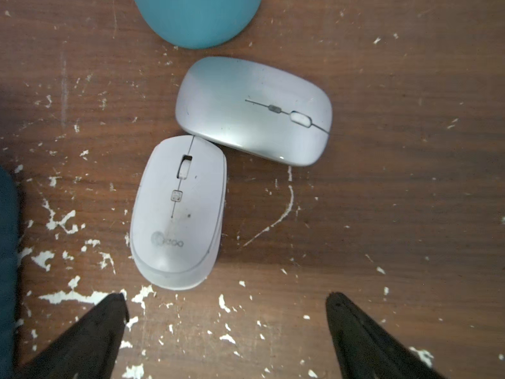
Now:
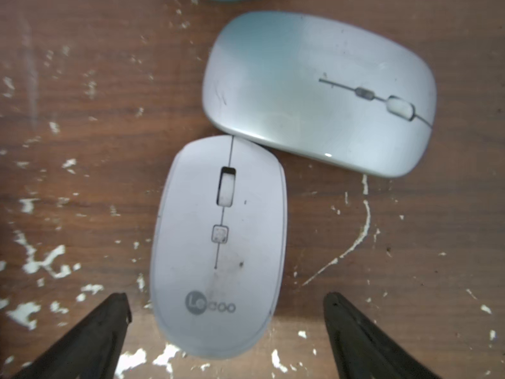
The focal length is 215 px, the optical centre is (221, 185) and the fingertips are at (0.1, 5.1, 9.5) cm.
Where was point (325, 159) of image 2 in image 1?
[253, 152]
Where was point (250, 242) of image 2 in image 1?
[197, 201]
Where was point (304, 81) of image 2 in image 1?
[238, 101]
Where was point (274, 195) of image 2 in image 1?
[217, 173]
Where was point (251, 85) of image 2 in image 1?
[205, 103]
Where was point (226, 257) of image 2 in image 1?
[179, 210]
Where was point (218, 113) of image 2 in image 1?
[183, 120]
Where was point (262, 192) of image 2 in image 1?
[208, 171]
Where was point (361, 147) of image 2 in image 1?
[275, 144]
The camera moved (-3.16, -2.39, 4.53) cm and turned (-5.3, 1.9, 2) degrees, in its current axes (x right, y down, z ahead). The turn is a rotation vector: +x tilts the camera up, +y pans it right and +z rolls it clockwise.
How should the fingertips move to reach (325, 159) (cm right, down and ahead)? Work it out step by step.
Same point in image 1: (253, 152)
Lens distortion: small
Corrected for the turn = (253, 152) rotated by (5.3, -1.9, -2) degrees = (245, 130)
Shift in x = 245 - 325 = -80 px
Pixels from centre = 245 - 221 = 24 px
Depth = (focal length * move right - pixels from centre * move ahead) / shift = (215 * (-3.16) - 24 * 4.53) / (-80) = (-679.4 - 108.72) / (-80) = -788.12 / (-80) = 9.9 cm
Right of the camera = (x - centre x) * depth / focal length = (325 - 221) * 9.9 / 215 = 4.8 cm
Down from the camera = (y - centre y) * depth / focal length = (159 - 185) * 9.9 / 215 = -1.2 cm
Offset = (right, down, depth) - fingertips = (4.8, -1.2, 9.9) - (0.1, 5.1, 9.5) = (4.7, -6.3, 0.4) cm
Between the fingers? no
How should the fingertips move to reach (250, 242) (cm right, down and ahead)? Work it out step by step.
Same point in image 1: (197, 201)
Lens distortion: small
Corrected for the turn = (197, 201) rotated by (5.3, -1.9, -2) degrees = (190, 182)
Shift in x = 190 - 250 = -60 px
Pixels from centre = 190 - 221 = -31 px
Depth = (focal length * move right - pixels from centre * move ahead) / shift = (215 * (-3.16) - (-31) * 4.53) / (-60) = (-679.4 - (-140.43)) / (-60) = -538.97 / (-60) = 9.0 cm
Right of the camera ~ 1.2 cm
Down from the camera ~ 2.2 cm
Offset = (right, down, depth) - fingertips = (1.2, 2.2, 9.0) - (0.1, 5.1, 9.5) = (1.1, -2.9, -0.5) cm
Between the fingers? no
